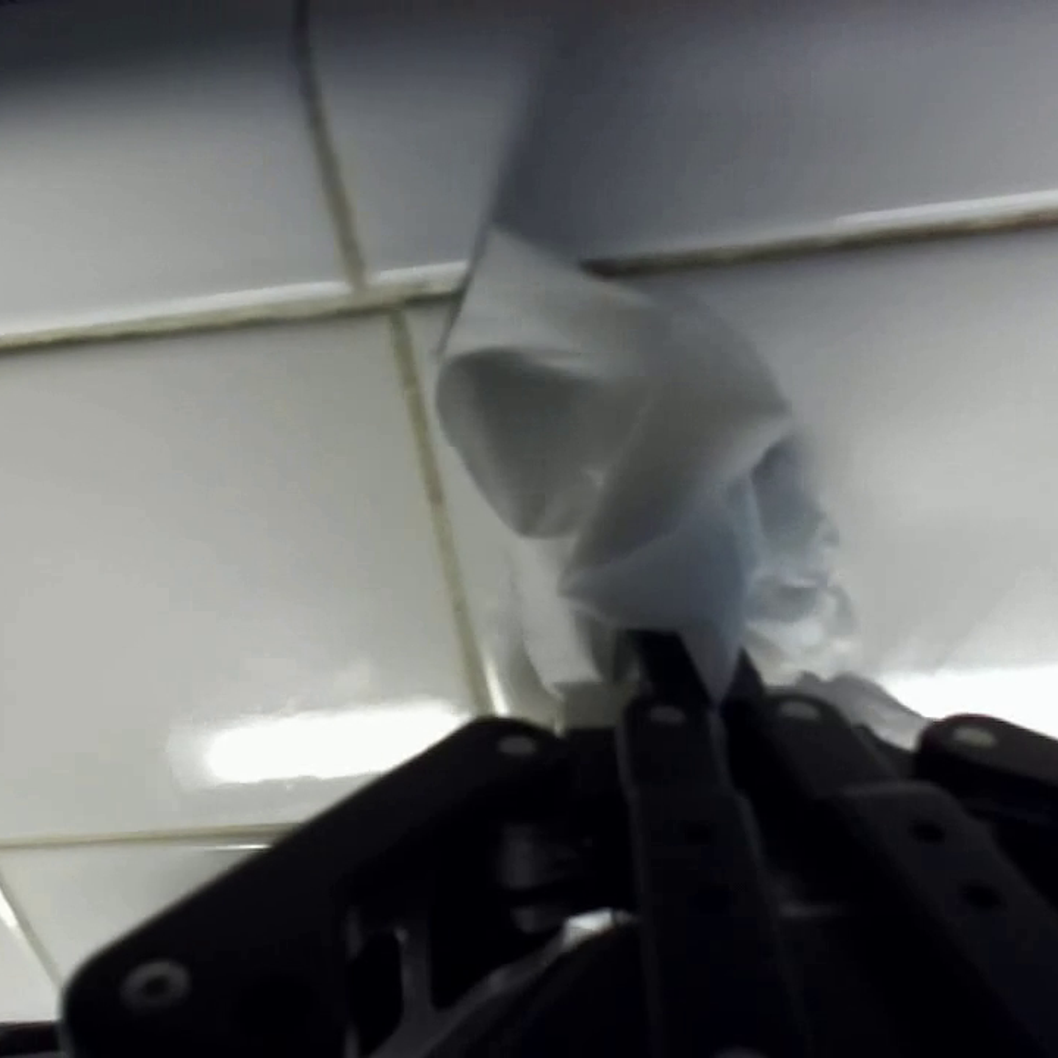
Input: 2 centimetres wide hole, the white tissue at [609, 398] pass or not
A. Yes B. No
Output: B
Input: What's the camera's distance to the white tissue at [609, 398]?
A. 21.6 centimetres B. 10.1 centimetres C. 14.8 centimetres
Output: C
